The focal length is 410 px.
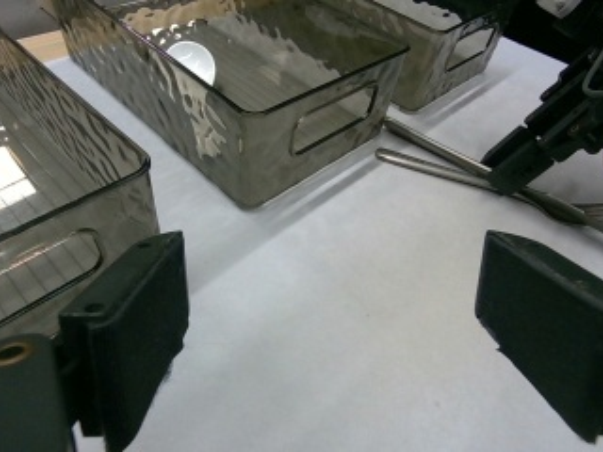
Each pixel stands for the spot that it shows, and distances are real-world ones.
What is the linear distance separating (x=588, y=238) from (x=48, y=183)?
376 mm

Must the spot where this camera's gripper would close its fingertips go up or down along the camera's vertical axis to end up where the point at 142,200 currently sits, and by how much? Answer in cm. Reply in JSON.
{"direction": "up", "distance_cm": 1.9}

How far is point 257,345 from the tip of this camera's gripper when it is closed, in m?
0.117

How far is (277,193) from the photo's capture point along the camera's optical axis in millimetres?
281

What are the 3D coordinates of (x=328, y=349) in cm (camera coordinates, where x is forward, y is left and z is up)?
(21.6, -1.4, -6.5)

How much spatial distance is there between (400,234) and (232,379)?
0.144m

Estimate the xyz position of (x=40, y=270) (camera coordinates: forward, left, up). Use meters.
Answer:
(0.223, 0.143, -0.024)

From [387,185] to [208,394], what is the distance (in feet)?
0.629

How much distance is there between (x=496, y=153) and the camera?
0.318 meters

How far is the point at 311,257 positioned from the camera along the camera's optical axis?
254mm

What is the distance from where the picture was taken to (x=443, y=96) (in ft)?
1.316

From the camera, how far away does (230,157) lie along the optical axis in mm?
247

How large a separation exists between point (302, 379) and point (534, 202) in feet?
0.735

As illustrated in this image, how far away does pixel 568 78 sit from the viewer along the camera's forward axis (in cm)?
29.3

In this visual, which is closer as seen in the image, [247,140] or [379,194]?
[247,140]

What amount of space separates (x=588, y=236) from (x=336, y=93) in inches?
8.37

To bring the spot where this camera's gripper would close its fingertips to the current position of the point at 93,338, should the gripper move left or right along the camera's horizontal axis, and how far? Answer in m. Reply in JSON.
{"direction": "left", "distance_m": 0.042}

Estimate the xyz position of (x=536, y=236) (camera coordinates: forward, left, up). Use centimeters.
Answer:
(29.0, -16.7, -0.7)

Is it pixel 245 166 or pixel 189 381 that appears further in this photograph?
pixel 245 166

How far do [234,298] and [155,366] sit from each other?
0.149m

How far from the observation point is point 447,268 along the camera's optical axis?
0.856 feet

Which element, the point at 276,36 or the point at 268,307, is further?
the point at 276,36

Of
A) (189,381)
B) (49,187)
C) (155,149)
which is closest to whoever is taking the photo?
(189,381)

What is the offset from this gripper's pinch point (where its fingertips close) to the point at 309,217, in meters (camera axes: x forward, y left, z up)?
(0.163, 0.004, 0.013)

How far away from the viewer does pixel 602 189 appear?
33.6 centimetres

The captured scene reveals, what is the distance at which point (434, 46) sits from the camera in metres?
0.327

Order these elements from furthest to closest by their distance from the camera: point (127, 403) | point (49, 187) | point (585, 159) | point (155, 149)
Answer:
point (585, 159) > point (155, 149) > point (49, 187) > point (127, 403)
